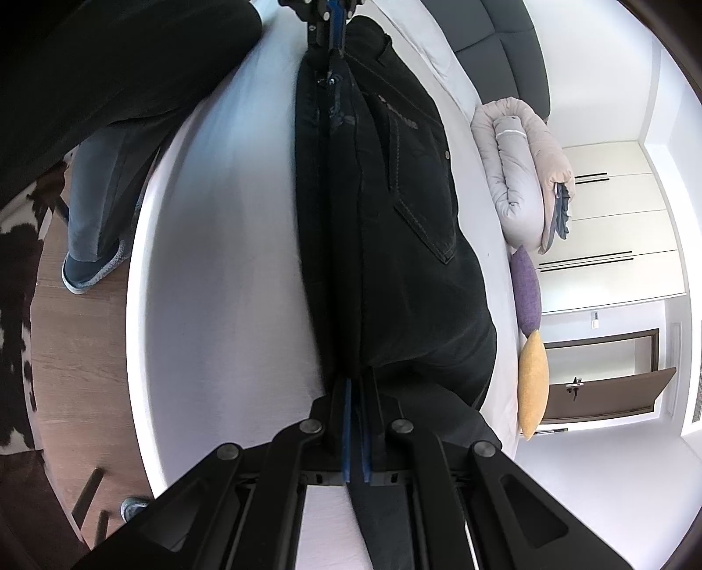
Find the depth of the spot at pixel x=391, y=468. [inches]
2.4 inches
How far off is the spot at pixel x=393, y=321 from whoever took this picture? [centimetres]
12.2 centimetres
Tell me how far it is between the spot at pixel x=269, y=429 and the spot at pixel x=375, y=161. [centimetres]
13.1 centimetres
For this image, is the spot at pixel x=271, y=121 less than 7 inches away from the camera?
yes
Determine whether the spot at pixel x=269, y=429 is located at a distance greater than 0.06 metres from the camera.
yes
